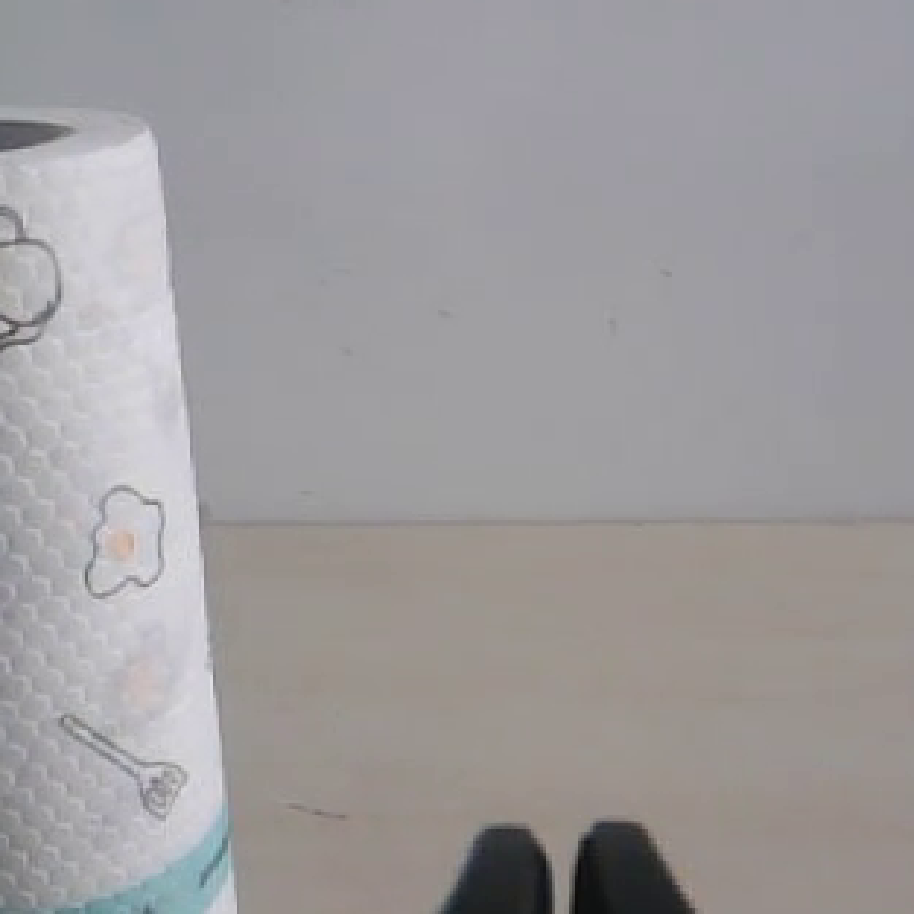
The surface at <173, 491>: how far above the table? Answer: Its height is 17.0 centimetres.
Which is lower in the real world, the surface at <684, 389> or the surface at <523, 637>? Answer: The surface at <523, 637> is lower.
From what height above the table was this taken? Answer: It's 29.4 centimetres up.
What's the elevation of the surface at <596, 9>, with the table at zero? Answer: It's 24.3 centimetres up.
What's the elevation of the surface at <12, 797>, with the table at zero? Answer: It's 11.2 centimetres up.
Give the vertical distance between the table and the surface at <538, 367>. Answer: It's 8.4 centimetres up.
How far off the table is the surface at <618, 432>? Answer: It's 5.0 centimetres up.
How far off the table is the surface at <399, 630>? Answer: Its height is 0.0 centimetres.
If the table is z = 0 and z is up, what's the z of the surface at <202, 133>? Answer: It's 19.4 centimetres up.
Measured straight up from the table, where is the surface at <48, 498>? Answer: It's 18.1 centimetres up.
